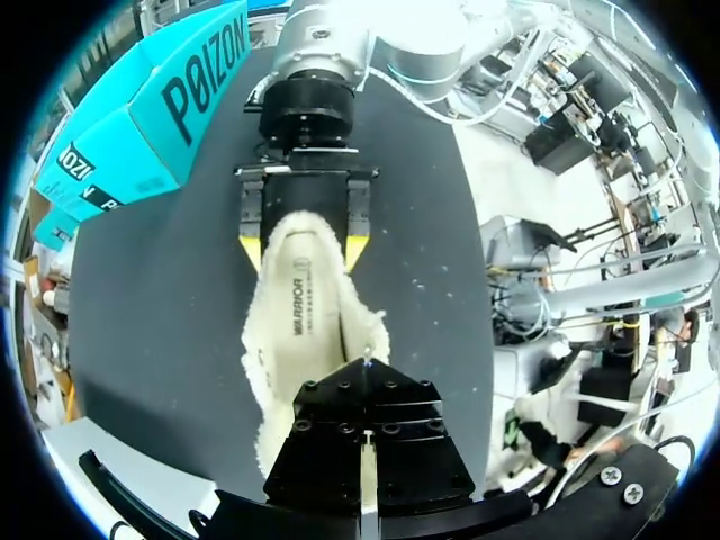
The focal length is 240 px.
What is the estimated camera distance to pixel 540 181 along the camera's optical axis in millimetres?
1607

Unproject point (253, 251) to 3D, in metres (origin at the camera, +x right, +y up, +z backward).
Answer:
(-0.099, 0.022, -0.191)

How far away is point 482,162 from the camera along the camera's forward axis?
1.40m

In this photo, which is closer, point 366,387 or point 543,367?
point 366,387

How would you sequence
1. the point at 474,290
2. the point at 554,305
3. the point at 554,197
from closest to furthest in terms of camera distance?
1. the point at 474,290
2. the point at 554,305
3. the point at 554,197

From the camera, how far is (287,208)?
246 mm

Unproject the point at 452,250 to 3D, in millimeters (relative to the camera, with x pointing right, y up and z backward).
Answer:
(109, 34, -287)

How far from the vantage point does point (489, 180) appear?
4.534 ft

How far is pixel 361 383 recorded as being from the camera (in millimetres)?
89

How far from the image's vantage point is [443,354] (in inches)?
10.09

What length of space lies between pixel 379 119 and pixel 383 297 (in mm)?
269

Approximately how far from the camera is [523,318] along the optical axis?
85.4 cm

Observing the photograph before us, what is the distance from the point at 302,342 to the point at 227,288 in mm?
99

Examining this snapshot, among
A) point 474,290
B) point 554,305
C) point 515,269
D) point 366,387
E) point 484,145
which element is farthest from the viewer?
point 484,145

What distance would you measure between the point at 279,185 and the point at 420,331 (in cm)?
23.1

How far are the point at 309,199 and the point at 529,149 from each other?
2176 millimetres

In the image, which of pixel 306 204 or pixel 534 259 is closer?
pixel 306 204

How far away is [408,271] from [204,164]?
295mm

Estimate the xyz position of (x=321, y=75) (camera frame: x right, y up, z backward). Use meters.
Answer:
(-0.034, 0.150, -0.128)

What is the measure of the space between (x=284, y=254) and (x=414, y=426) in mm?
181

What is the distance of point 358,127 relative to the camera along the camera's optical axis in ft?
0.96

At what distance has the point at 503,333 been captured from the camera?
3.033 feet

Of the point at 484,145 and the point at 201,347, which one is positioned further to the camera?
the point at 484,145
